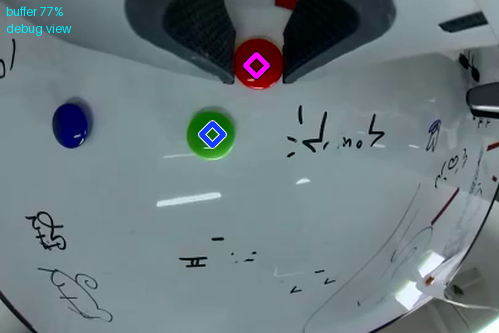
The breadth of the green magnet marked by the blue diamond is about 3 centimetres.
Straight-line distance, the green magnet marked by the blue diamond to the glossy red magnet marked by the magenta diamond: 5 centimetres.
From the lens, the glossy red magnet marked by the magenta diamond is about 10 centimetres away.
